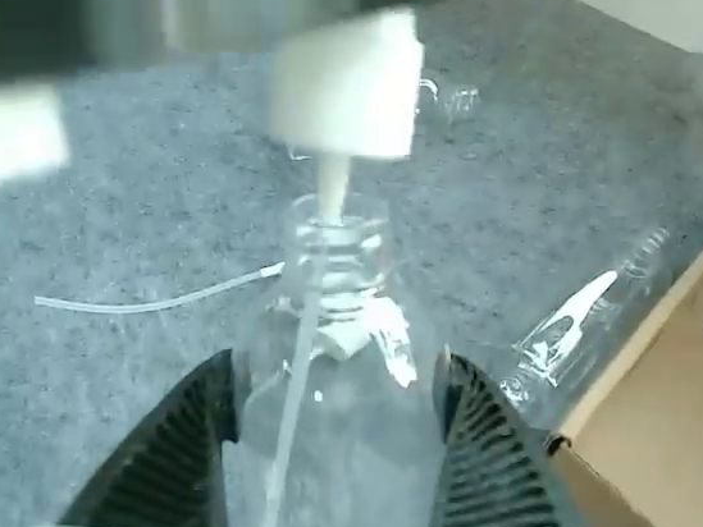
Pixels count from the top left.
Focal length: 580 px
The picture puts the spot at (150, 101) at a depth of 35.6 cm.
The spot at (469, 131) has a depth from the camera of 34.2 cm.
Comparing how far the spot at (159, 78) and the spot at (692, 330) are from the camera, the farther is the spot at (159, 78).
